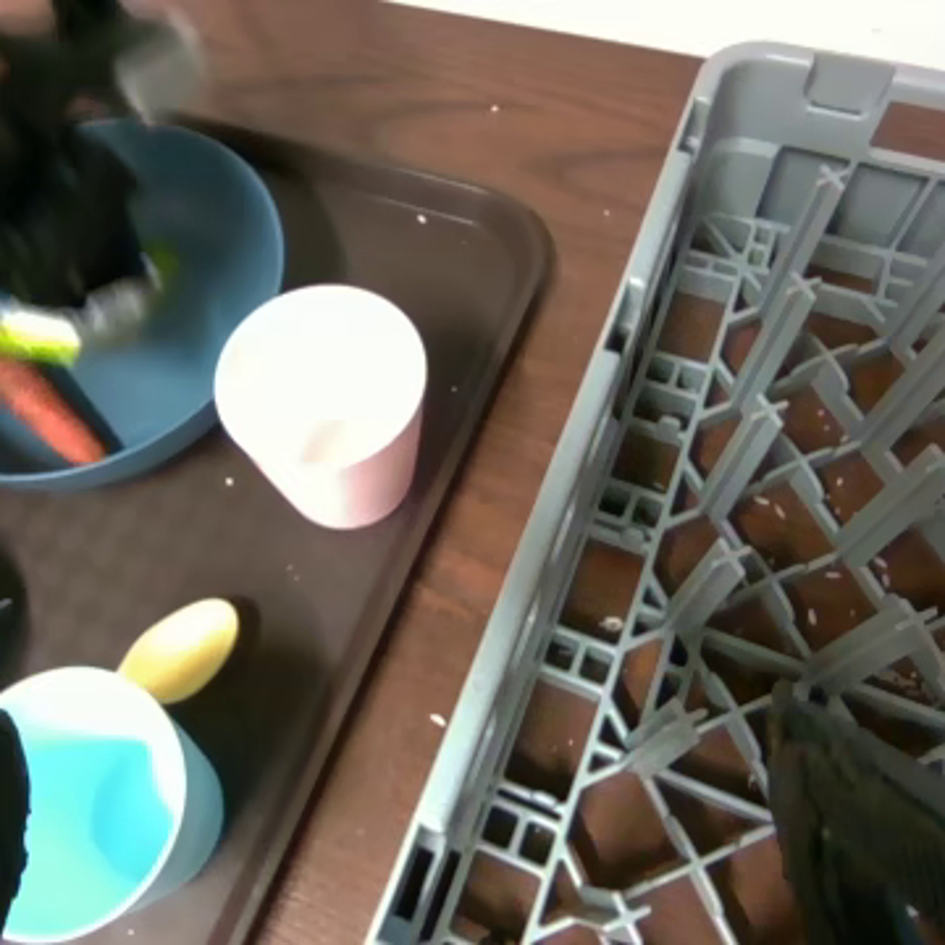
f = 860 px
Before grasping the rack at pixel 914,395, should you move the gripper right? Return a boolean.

True

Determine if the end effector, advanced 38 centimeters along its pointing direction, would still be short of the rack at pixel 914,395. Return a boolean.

False

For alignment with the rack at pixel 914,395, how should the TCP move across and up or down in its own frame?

Right by 20.0 centimeters, down by 3.6 centimeters

